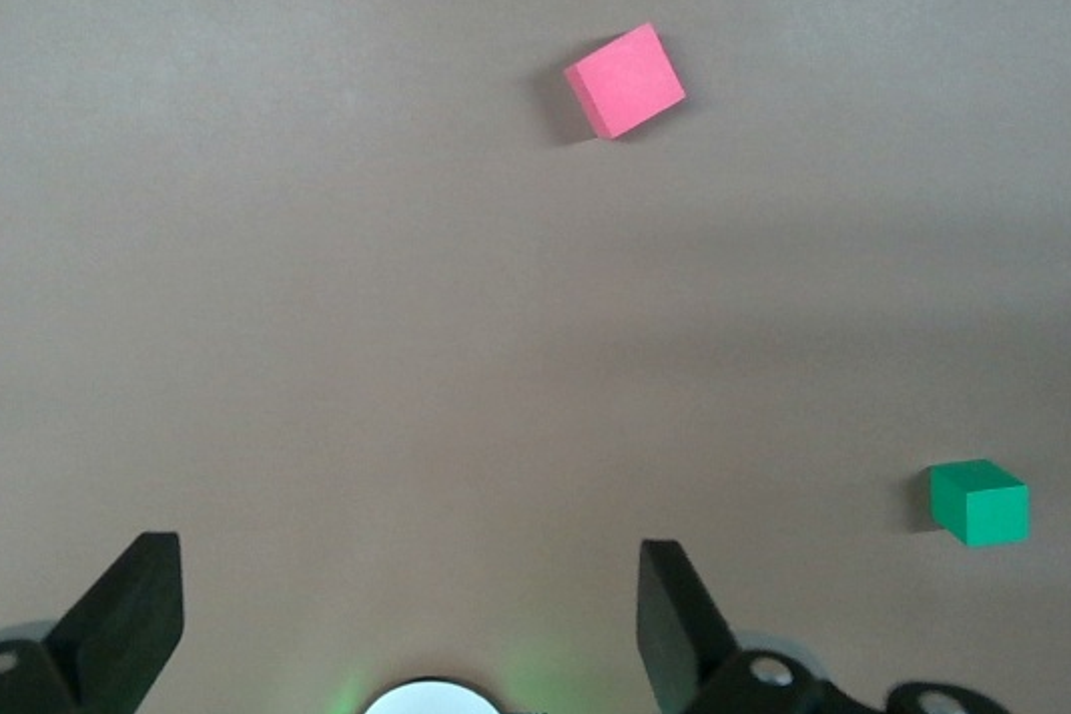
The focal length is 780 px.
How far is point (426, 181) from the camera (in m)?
0.622
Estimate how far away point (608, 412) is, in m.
0.661
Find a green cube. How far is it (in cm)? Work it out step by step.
Pixel: (977, 500)
Edges: (979, 460), (979, 546)
Apparent span = 546 - 460 = 86 px
Physical span ≈ 7.2 cm
Distance from the camera = focal length × physical span / apparent span = 780 × 7.2 / 86 = 65.3 cm
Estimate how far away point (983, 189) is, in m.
0.619
